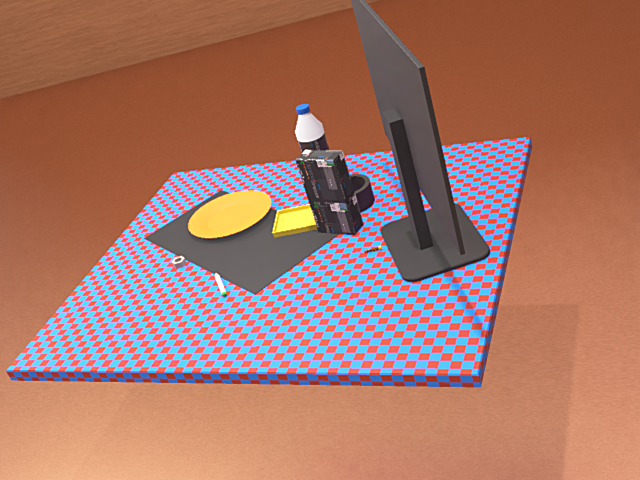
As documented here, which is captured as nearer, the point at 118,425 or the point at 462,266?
the point at 462,266

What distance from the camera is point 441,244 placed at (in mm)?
1597

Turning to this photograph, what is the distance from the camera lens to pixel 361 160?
2.007 metres

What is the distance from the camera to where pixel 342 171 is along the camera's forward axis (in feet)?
5.470

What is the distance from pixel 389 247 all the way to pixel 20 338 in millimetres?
1811

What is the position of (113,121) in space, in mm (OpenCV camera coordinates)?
(-1132, -650, 4630)

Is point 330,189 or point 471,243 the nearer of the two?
point 471,243

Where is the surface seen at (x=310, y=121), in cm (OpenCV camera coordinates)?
(-2.1, -26.7, 190.5)

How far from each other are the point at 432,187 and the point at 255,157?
2.384m

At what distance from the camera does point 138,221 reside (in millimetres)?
2057

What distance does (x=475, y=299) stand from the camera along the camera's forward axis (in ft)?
4.742

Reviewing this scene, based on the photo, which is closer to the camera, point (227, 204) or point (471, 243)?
point (471, 243)

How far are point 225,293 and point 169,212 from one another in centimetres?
46.6

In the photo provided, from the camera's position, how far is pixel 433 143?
1.255m

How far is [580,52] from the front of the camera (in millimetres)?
3720

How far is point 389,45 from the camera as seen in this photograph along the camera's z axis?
4.469 feet

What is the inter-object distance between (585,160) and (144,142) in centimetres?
223.1
